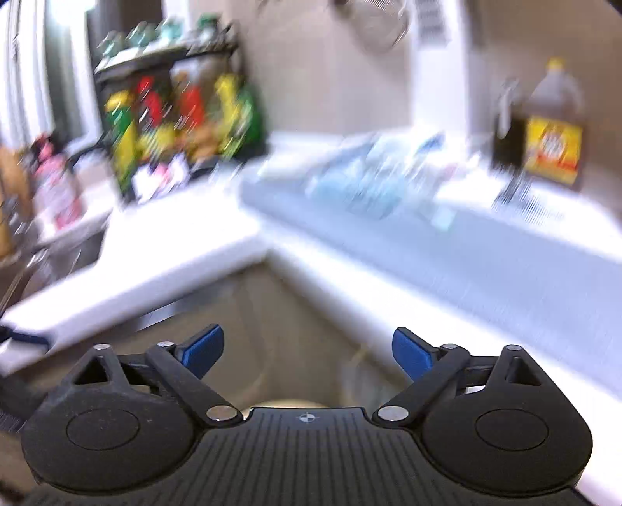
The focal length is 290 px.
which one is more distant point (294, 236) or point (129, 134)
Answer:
Point (129, 134).
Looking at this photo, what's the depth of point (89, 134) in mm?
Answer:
651 millimetres.
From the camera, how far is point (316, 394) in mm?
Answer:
541 millimetres.
